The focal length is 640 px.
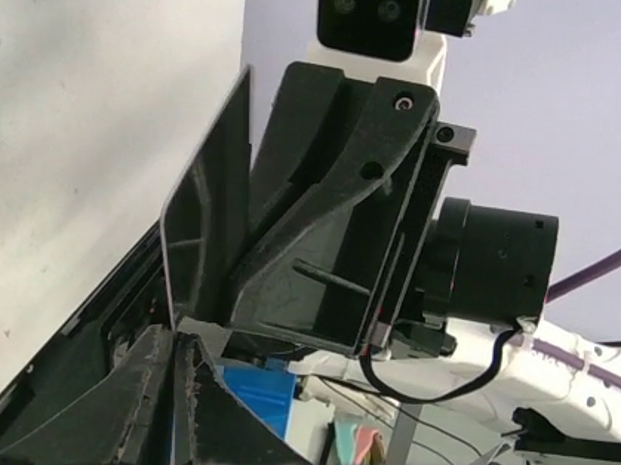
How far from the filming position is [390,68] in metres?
0.27

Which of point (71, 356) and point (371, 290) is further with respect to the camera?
point (71, 356)

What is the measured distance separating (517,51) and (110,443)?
0.73m

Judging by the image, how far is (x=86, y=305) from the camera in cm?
46.9

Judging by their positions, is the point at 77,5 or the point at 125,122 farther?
the point at 125,122

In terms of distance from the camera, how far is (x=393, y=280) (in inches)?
10.03

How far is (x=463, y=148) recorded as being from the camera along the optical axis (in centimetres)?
25.1

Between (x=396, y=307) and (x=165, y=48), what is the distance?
35.6cm

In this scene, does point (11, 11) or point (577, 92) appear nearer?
point (11, 11)

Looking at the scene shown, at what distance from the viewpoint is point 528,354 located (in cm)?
43.5

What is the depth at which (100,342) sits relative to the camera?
1.648ft

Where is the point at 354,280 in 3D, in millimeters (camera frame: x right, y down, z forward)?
(15, 17, 236)

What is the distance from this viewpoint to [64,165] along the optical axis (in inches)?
15.60

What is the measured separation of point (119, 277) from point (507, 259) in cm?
32.8

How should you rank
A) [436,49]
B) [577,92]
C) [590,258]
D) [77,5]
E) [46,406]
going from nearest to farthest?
[436,49] < [77,5] < [46,406] < [577,92] < [590,258]

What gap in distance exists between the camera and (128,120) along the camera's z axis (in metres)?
0.48

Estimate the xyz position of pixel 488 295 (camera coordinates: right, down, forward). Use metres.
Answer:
(0.079, 0.029, 0.308)

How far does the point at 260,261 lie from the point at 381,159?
67mm

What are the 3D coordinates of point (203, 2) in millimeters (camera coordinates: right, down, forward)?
(-99, -210, 589)

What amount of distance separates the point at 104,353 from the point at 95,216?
12.9 centimetres

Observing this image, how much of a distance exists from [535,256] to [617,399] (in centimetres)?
22.0

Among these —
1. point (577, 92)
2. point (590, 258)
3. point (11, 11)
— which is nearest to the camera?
point (11, 11)

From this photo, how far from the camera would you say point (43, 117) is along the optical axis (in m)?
0.36
